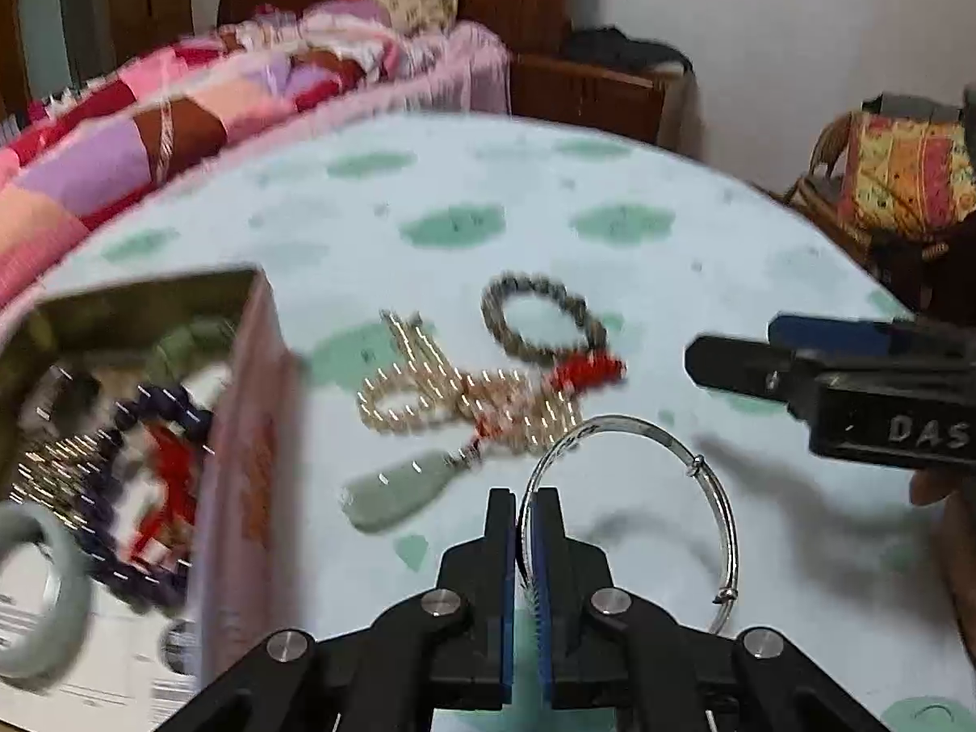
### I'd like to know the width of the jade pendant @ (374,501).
18 mm.

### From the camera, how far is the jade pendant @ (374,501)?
165 mm.

